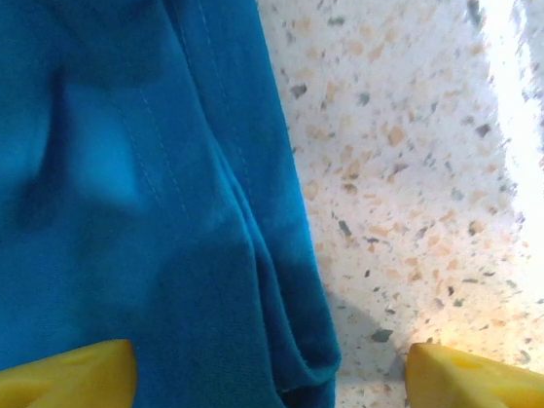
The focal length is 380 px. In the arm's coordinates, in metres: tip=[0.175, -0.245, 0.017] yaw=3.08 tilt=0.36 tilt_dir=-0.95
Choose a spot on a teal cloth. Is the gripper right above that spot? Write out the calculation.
Teal cloth: pixel (129, 205)
Going straight down, the gripper lands at: (269, 363)
Error right in the picture ≈ -0.033 m
Error up in the picture ≈ 0.038 m
Picture right, in the arm's axes = (cos(yaw), sin(yaw)) = (cos(3.08), sin(3.08)) = (-0.998, 0.062)
Picture up, in the arm's axes = (-sin(yaw), cos(yaw)) = (-0.062, -0.998)
Move = error right × picture right + error up × picture up = -0.033 × (-0.998, 0.062) + 0.038 × (-0.062, -0.998) = (0.031, -0.040) m
New position = tip + move = (0.175, -0.245) + (0.031, -0.040) = (0.206, -0.285) m
Distance to move = √(0.031² + (-0.040)²) = 0.051 m
Lined up (within 0.02 m)? 0.051 ≥ 0.02, so no
